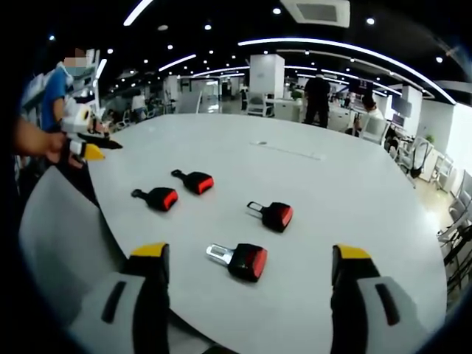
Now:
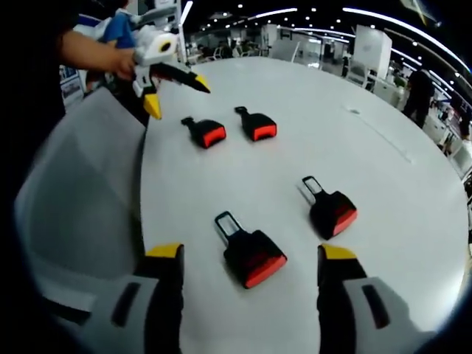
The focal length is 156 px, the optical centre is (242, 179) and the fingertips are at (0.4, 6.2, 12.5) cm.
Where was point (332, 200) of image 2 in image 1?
[272, 208]
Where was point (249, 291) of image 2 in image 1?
[257, 282]
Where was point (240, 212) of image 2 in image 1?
[217, 240]
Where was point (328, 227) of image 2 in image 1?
[279, 224]
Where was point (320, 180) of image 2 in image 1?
[258, 201]
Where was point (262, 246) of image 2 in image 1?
[246, 251]
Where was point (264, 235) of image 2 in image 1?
[245, 244]
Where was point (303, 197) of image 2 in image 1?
[252, 216]
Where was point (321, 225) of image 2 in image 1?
[273, 225]
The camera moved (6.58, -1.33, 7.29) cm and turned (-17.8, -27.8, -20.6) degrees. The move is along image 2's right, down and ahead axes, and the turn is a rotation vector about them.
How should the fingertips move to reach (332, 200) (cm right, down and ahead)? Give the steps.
In image 1: (272, 208)
Lens distortion: too large to triangulate
Depth ≈ 16.5 cm
Right of the camera ≈ 10.9 cm
Down from the camera ≈ 2.5 cm
From the fingertips = (right, down, depth) − fingertips = (10.9, 2.5, 16.5) − (0.4, 6.2, 12.5) = (10.5, -3.7, 4.0) cm
Between the fingers? no
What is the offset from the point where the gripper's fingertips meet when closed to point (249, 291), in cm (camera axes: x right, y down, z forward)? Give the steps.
In image 1: (257, 282)
Lens distortion: too large to triangulate
Depth ≈ 13.1 cm
Right of the camera ≈ 0.7 cm
Down from the camera ≈ 11.6 cm
From the fingertips = (right, down, depth) − fingertips = (0.7, 11.6, 13.1) − (0.4, 6.2, 12.5) = (0.3, 5.4, 0.6) cm
Between the fingers? no
